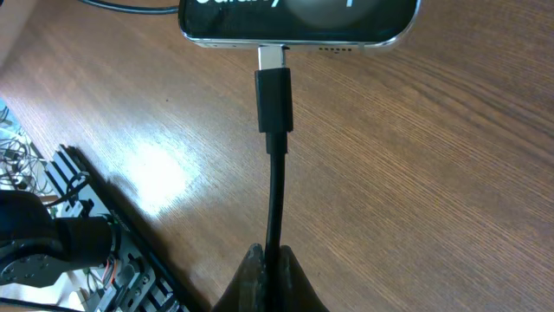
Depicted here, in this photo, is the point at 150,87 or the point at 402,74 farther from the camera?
the point at 150,87

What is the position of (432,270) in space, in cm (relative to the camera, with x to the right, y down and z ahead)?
(13.8, 10.1, 24.4)

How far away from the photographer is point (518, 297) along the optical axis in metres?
0.22

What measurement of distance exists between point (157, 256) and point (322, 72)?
0.31m

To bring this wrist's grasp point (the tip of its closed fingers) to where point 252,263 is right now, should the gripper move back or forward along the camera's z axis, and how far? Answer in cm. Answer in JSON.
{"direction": "back", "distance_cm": 1.9}

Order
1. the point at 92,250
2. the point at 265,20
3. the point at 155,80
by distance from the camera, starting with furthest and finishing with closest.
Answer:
the point at 155,80, the point at 92,250, the point at 265,20

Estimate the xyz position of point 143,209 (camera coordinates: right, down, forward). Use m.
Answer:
(-0.183, 0.075, 0.390)

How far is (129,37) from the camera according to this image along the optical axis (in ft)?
1.53

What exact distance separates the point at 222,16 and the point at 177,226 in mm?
325

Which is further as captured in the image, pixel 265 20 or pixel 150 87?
pixel 150 87

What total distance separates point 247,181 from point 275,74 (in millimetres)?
259

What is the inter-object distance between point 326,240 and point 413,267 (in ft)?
0.26

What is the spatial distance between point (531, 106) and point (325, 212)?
0.662 feet

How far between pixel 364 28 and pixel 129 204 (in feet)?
1.37

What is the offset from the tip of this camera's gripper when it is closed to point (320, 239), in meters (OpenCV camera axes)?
(0.047, 0.051, 0.192)

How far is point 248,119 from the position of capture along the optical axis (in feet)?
1.13

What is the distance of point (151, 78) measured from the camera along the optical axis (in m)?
0.43

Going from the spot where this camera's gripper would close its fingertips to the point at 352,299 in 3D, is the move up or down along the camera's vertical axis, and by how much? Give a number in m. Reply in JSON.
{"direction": "down", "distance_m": 0.102}

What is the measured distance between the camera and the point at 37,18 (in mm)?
599

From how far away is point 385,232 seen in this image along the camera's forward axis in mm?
264

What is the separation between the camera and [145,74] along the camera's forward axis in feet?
1.43

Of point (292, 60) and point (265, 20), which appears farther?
point (292, 60)

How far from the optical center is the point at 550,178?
223 millimetres

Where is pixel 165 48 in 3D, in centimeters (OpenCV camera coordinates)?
(-16.6, -16.2, 42.7)

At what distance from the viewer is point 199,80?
1.275 feet

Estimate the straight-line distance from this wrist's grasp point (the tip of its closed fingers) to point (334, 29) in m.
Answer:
0.07

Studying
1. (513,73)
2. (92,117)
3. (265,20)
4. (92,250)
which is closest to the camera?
(265,20)
